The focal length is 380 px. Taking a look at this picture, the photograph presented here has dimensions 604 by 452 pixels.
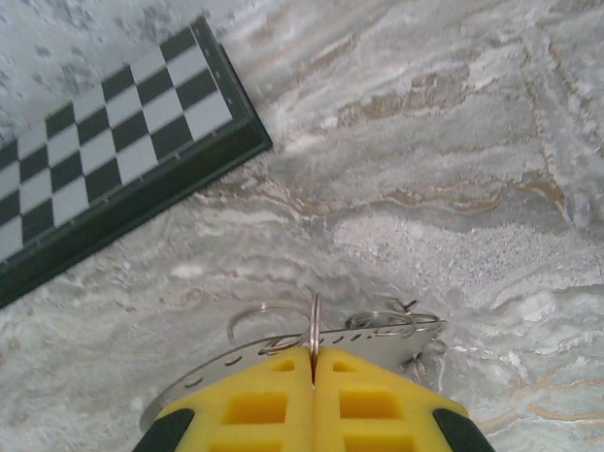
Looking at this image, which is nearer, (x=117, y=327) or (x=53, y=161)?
(x=117, y=327)

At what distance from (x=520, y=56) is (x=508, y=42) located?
2.0 centimetres

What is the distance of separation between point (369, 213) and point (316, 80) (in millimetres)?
161

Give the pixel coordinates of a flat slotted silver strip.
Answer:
[389, 342]

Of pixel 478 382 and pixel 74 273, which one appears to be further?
pixel 74 273

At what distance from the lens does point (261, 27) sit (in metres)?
0.44

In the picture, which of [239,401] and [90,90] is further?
[90,90]

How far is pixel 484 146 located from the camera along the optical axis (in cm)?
29.6

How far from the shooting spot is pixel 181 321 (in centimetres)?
32.5

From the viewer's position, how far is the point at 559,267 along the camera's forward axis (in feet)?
0.81

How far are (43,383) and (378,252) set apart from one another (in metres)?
0.33

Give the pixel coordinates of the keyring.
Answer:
(315, 320)

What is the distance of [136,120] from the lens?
0.39 m

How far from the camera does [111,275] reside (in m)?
0.37

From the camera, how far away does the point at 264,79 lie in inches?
16.00

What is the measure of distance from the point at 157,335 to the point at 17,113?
347 mm

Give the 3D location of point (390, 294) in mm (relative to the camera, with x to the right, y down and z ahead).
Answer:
(65, 50, 276)

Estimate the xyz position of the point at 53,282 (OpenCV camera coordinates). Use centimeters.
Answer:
(-25.6, 5.9, 39.2)

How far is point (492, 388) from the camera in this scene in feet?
0.77
